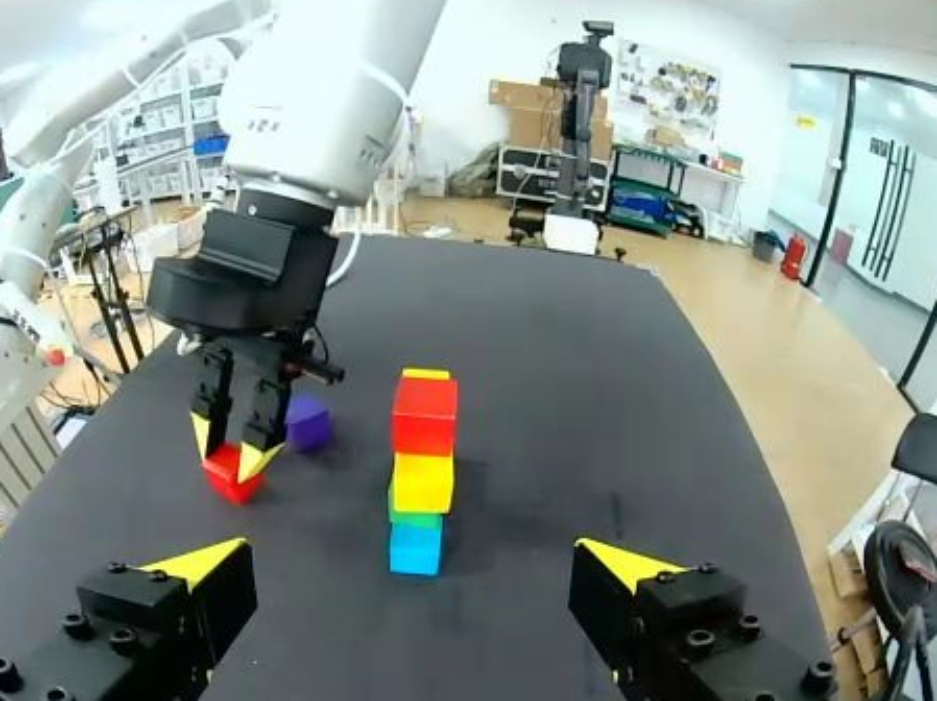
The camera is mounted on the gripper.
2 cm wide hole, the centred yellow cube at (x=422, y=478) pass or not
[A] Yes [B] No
B
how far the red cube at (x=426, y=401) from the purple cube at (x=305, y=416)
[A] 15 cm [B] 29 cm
A
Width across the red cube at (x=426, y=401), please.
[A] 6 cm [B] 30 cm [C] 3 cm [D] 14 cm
C
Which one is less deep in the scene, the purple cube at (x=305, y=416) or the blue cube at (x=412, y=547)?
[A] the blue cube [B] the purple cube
A
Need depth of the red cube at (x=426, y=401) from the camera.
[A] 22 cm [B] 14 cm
A
